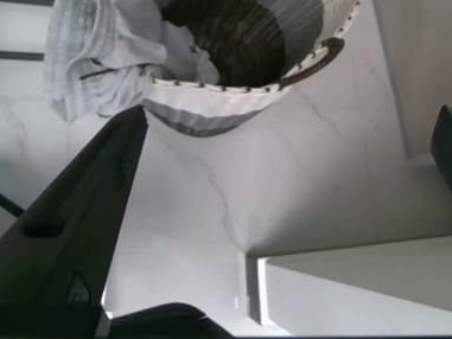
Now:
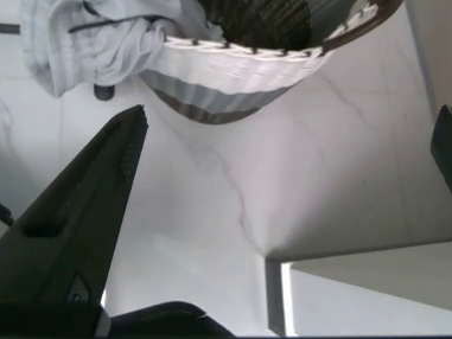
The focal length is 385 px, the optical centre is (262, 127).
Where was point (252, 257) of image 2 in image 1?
[234, 254]
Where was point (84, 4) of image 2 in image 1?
[92, 59]
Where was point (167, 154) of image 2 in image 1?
[160, 164]
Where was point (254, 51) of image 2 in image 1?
[223, 89]
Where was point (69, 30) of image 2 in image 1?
[80, 77]
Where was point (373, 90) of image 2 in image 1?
[346, 105]
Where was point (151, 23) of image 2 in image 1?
[142, 68]
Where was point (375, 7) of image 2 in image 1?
[326, 49]
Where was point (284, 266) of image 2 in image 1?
[260, 261]
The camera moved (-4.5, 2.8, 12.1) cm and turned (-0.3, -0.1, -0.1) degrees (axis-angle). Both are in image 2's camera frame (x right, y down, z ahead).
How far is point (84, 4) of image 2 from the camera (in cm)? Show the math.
Match in image 1: (92, 59)
Lens distortion: small
With the camera's turn undone = (92, 59) rotated by (0.3, 0.1, 0.1) degrees = (93, 57)
Disparity in y = 57 − 4 = 53 px
Pixels from centre = 57 − 127 = -70 px
Depth = (focal length × move down − pixels from centre × move ahead) ÷ disparity = (385 × 2.8 − (-70) × 12.1) ÷ 53 = (1078 − (-847)) ÷ 53 = 1925 ÷ 53 = 36.3 cm
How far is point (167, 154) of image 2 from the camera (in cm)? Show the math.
Match in image 1: (160, 164)
Lens distortion: small
With the camera's turn undone = (160, 164) rotated by (0.3, 0.1, 0.1) degrees = (161, 162)
Disparity in y = 162 − 154 = 8 px, too small to triangulate
Depth ≈ 82.4 cm
